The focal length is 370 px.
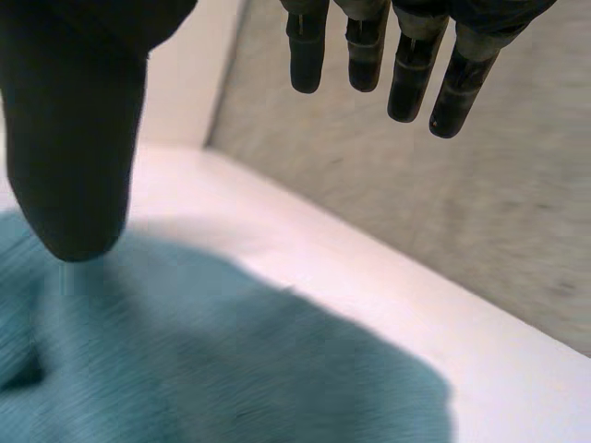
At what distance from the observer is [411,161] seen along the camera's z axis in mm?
630

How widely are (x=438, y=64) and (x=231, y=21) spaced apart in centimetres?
47.3

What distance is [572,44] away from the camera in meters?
0.491

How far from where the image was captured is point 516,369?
416 millimetres

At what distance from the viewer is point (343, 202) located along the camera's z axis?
71.2 centimetres

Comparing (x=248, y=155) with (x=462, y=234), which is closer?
(x=462, y=234)

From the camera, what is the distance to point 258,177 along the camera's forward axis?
31.83 inches

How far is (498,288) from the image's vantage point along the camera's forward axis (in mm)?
566

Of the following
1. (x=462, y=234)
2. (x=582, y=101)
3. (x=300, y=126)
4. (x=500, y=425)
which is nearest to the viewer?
(x=500, y=425)

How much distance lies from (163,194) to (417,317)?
400mm

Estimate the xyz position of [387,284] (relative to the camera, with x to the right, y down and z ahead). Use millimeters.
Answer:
(135, 94, 514)

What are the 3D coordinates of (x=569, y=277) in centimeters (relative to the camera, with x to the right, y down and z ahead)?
(39.4, 8.4, 51.2)

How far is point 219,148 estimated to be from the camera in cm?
90.3

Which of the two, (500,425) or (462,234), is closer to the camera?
(500,425)

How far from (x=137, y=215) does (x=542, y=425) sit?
19.67 inches

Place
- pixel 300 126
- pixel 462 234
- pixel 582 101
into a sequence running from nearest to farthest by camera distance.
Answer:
pixel 582 101 < pixel 462 234 < pixel 300 126

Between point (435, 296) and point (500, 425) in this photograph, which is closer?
point (500, 425)

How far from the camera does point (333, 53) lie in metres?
0.701

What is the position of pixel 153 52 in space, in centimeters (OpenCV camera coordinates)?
(-27.3, -32.9, 71.4)

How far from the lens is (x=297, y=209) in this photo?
0.690m

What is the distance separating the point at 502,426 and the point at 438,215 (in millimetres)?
353

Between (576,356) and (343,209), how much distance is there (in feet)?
1.380

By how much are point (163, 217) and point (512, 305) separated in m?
0.535
